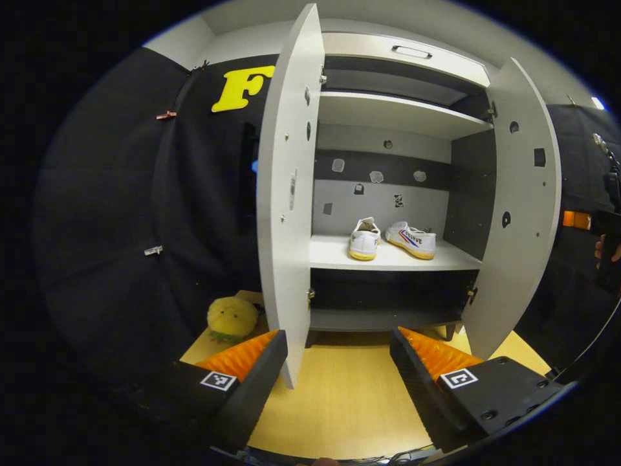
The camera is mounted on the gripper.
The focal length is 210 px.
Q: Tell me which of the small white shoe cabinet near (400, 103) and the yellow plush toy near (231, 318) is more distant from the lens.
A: the yellow plush toy
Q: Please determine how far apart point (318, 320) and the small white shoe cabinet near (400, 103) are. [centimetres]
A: about 66.0 centimetres
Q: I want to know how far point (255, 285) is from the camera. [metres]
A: about 0.900 metres
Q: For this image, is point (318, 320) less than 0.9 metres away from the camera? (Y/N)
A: Y
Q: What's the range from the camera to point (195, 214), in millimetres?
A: about 812 millimetres
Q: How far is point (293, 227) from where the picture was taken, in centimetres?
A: about 27.8 centimetres
